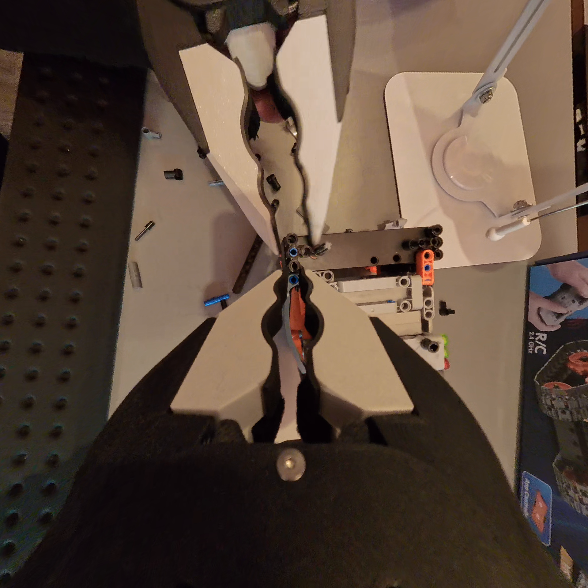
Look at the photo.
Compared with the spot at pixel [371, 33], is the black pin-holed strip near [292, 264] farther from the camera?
no
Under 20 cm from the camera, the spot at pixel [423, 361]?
yes
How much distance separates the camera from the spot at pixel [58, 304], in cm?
Around 20.6 cm.
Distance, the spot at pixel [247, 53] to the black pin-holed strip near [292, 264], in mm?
Estimated: 111 mm.
